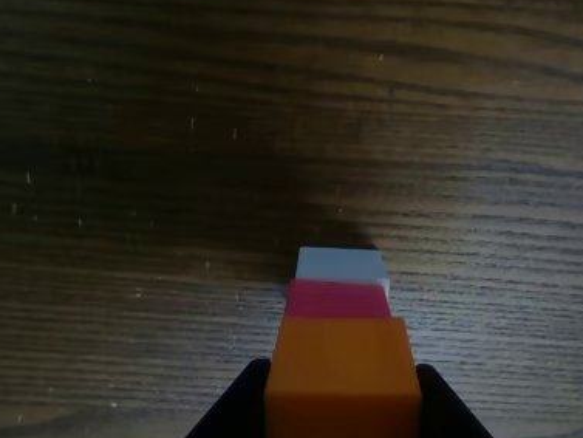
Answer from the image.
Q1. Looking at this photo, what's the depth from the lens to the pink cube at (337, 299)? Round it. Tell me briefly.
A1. About 0.13 m.

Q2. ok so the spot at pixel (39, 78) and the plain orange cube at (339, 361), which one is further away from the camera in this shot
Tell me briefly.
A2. That's the spot at pixel (39, 78).

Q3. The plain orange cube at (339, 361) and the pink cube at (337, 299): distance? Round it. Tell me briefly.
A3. Around 0.04 m, point to point.

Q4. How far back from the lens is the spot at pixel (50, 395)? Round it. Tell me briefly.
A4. 0.18 m, roughly.

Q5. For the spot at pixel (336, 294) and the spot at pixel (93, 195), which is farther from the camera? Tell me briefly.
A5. That's the spot at pixel (93, 195).

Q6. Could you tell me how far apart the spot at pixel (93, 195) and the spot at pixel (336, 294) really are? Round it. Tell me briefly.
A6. Approximately 0.08 m.

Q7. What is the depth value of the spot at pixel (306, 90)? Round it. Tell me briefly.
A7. Roughly 0.15 m from the viewpoint.

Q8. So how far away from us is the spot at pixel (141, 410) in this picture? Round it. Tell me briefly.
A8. It's roughly 0.18 m from the lens.

